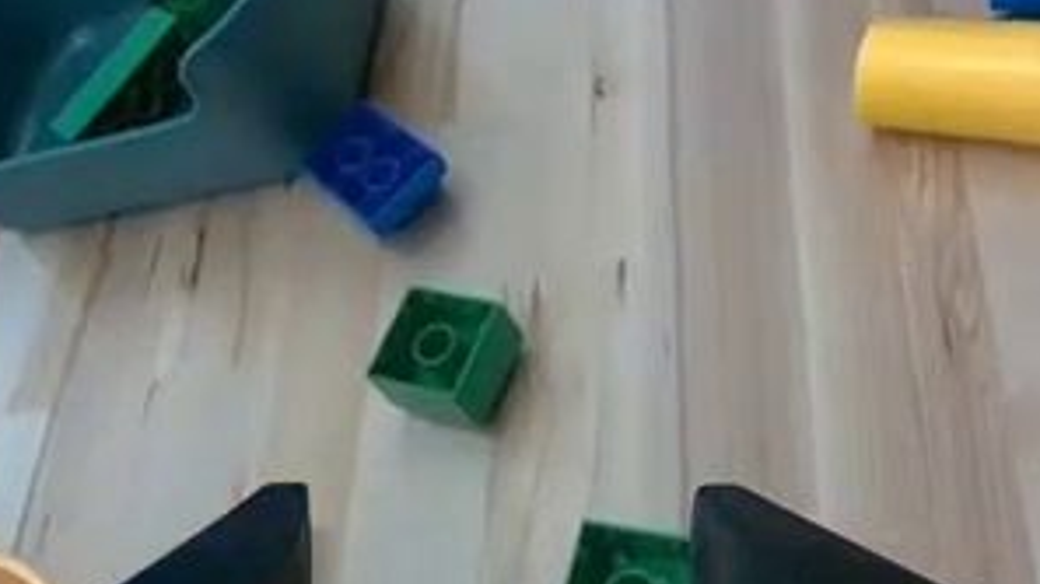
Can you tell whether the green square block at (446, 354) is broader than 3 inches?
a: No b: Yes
a
